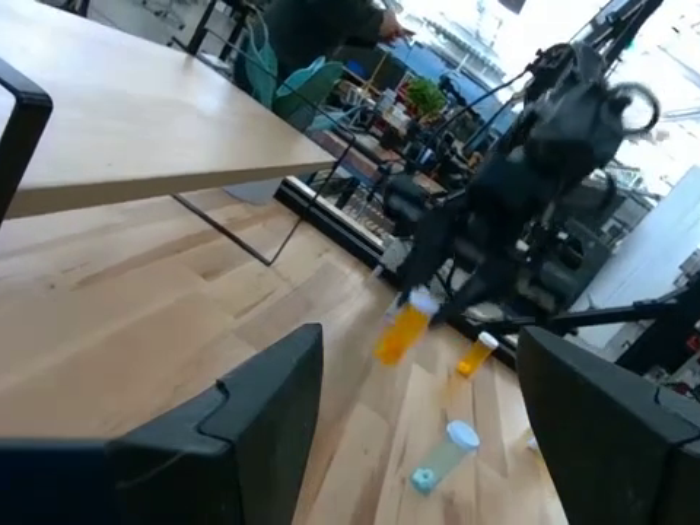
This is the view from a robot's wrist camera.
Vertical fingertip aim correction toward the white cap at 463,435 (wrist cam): down
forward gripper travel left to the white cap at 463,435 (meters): 0.21
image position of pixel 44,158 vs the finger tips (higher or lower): higher
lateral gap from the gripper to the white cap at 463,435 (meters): 0.05 right
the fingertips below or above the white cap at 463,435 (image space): above
